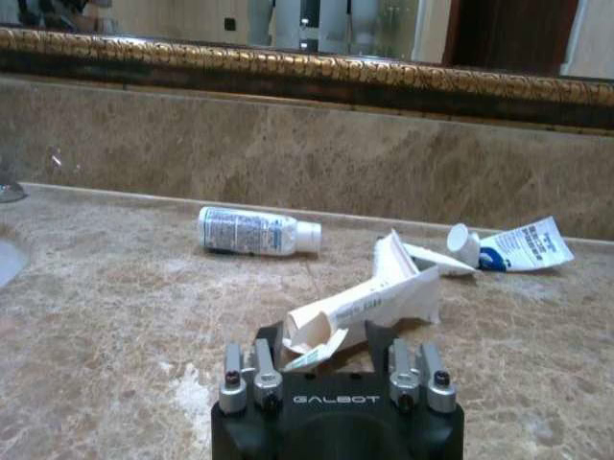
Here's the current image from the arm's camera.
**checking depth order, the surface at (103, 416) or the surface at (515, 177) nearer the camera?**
surface at (103, 416)

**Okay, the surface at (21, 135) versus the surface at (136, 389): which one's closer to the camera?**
surface at (136, 389)

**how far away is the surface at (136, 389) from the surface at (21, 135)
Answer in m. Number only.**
0.49

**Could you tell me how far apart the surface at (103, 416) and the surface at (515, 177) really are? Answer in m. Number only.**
0.55

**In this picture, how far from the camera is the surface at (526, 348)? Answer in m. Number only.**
0.26

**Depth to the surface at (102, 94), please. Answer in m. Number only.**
0.47

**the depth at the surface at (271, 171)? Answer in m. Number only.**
0.49

